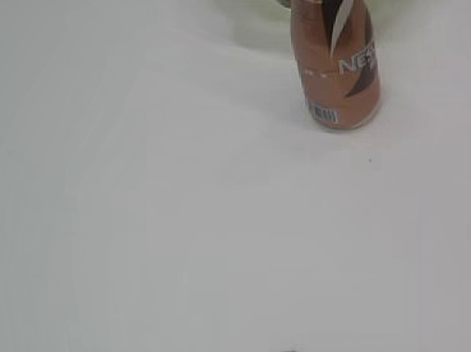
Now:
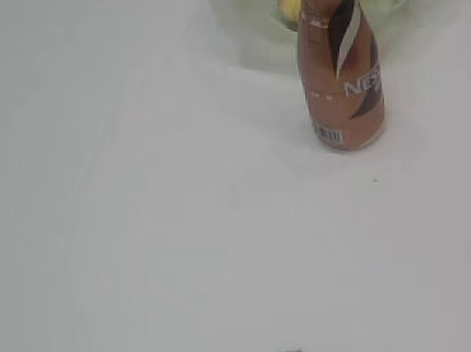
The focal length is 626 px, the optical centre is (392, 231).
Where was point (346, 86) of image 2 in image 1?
[341, 63]
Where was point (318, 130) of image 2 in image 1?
[313, 109]
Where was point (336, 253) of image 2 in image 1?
[331, 233]
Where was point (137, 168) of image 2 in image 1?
[129, 148]
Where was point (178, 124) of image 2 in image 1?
[170, 103]
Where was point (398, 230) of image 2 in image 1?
[394, 210]
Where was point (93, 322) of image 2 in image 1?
[87, 302]
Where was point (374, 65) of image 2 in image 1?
[369, 42]
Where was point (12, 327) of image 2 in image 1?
[4, 307]
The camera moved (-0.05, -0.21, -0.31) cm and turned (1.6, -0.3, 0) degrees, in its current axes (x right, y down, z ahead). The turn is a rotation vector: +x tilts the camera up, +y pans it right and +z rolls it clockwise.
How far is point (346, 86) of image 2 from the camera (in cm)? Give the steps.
Match in image 1: (341, 63)
Lens distortion: small
Corrected for the turn = (341, 63) rotated by (-1.6, 0.3, 0) degrees = (345, 82)
Parallax in y = 82 - 86 = -4 px, too small to triangulate
Depth by eye ≈ 43.3 cm
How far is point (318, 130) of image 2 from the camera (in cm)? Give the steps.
Match in image 1: (313, 109)
Lens distortion: small
Corrected for the turn = (313, 109) rotated by (-1.6, 0.3, 0) degrees = (317, 127)
Parallax in y = 127 - 130 = -3 px, too small to triangulate
Depth by eye ≈ 47.9 cm
